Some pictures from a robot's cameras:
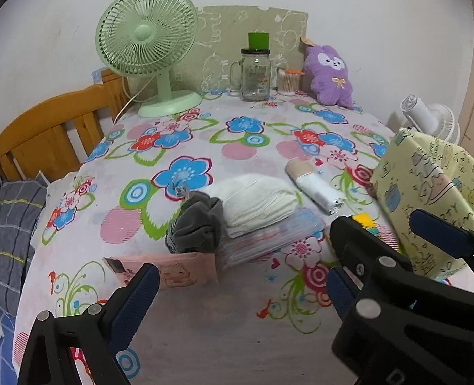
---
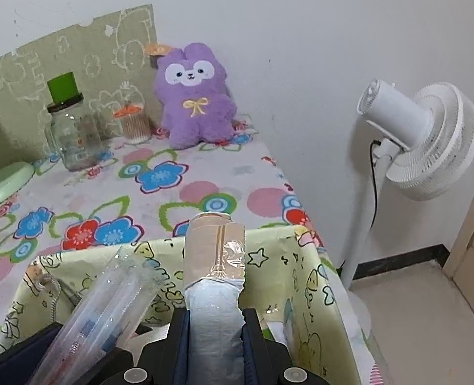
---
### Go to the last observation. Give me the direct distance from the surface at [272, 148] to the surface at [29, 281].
approx 643 mm

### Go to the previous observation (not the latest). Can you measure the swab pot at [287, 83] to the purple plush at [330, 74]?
That's roughly 128 mm.

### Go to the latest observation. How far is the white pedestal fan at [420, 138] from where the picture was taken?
The white pedestal fan at [420, 138] sits about 544 mm away.

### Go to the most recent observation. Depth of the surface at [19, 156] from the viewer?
Somewhere near 606 mm.

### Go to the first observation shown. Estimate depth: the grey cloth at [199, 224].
The camera is 150 mm from the grey cloth at [199, 224].

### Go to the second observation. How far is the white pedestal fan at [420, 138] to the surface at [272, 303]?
They're about 534 mm apart.

